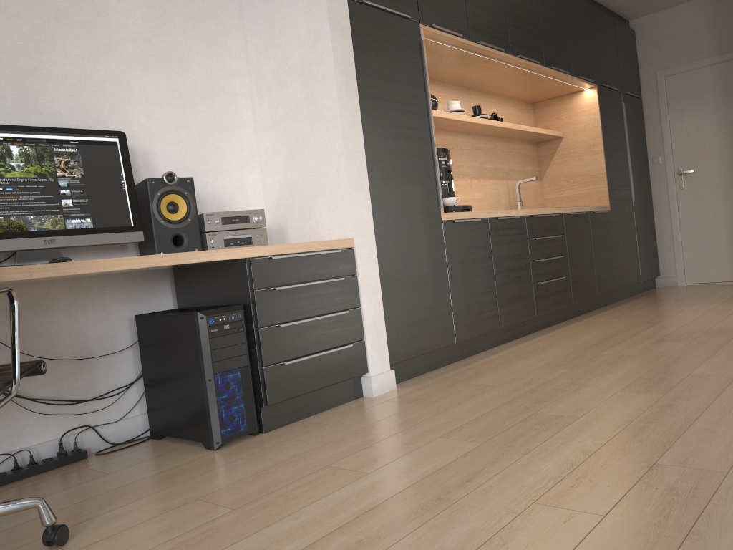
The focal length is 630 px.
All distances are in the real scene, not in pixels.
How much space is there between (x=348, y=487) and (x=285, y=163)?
72.5 inches

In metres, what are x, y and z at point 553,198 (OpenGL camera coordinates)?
(1.71, 0.70, -5.81)

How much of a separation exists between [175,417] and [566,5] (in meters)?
4.42

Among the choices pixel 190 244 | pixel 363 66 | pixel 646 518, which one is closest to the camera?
pixel 646 518

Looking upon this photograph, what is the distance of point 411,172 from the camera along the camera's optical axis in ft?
11.0

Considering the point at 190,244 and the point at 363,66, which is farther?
the point at 363,66

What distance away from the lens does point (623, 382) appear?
2.69 metres

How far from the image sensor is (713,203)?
607 cm

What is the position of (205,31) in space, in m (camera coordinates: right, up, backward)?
(-0.80, 1.20, -3.13)

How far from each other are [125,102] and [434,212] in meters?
1.64

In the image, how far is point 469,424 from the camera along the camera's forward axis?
92.1 inches

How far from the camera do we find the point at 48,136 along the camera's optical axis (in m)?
2.40

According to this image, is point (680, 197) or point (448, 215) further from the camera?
point (680, 197)

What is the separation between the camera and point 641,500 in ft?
5.01

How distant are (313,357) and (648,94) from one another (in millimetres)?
5205

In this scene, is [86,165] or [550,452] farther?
[86,165]

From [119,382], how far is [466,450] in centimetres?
151

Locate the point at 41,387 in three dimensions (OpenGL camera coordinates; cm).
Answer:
(-125, -43, -244)

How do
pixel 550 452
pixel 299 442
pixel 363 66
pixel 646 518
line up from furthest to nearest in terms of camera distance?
pixel 363 66
pixel 299 442
pixel 550 452
pixel 646 518

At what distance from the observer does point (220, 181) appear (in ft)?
10.3

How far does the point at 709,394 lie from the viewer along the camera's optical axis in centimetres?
237

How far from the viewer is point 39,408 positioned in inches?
95.8

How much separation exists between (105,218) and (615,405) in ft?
6.82
